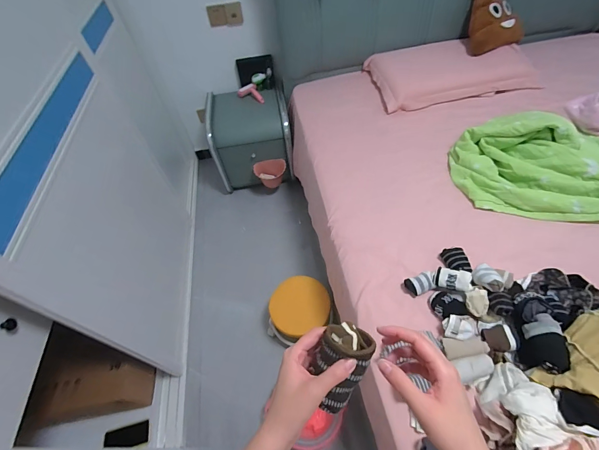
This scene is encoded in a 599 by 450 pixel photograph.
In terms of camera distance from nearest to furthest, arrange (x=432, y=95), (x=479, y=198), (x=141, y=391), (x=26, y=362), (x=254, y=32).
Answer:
(x=26, y=362) → (x=479, y=198) → (x=141, y=391) → (x=432, y=95) → (x=254, y=32)

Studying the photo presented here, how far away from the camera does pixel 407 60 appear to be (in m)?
1.42

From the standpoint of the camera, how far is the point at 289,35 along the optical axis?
1.44 metres

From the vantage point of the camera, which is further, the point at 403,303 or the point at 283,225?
the point at 283,225

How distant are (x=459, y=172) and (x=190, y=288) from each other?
4.359ft

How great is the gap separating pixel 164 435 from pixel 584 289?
1482 mm

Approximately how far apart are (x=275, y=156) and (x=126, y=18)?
3.010 ft

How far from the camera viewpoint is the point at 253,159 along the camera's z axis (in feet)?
5.62

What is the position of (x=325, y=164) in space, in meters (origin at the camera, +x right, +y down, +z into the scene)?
(0.110, -0.256, 1.263)

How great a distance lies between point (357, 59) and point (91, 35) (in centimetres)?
119.9

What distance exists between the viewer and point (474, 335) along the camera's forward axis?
2.473 ft

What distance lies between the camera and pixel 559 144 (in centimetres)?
97.4

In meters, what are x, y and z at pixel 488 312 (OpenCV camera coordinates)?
(0.492, 0.227, 0.776)

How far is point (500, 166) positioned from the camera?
41.16 inches

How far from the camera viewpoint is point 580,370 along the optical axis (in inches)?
24.00

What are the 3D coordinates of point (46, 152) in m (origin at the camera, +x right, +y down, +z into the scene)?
(-0.661, -0.190, 0.776)

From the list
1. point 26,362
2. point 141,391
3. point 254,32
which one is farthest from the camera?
point 254,32

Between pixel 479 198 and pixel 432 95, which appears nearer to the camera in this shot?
pixel 479 198

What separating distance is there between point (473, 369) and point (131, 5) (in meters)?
1.85

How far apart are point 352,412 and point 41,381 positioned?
1323 mm

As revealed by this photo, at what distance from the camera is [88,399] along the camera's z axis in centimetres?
106.1

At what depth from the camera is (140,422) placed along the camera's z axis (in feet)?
3.71

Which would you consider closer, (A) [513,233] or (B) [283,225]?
(A) [513,233]
